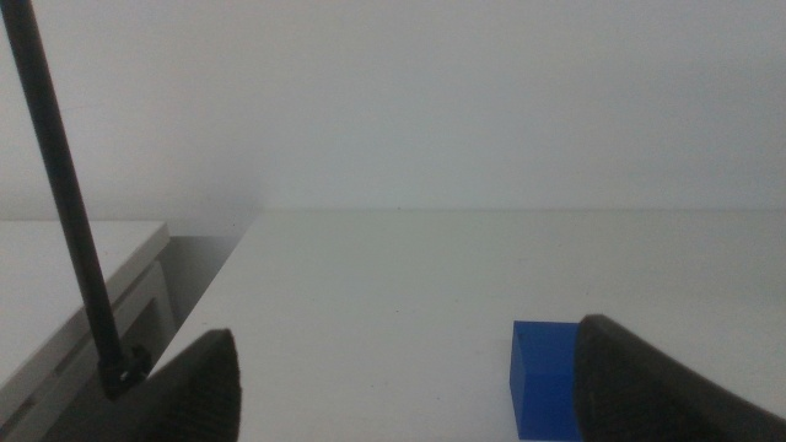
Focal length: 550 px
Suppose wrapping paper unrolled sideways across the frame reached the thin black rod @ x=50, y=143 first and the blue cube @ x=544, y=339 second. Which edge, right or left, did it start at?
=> left
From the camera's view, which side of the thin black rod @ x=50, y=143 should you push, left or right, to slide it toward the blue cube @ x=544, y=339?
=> left
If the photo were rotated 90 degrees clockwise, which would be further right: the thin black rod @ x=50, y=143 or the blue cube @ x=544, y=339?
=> the thin black rod
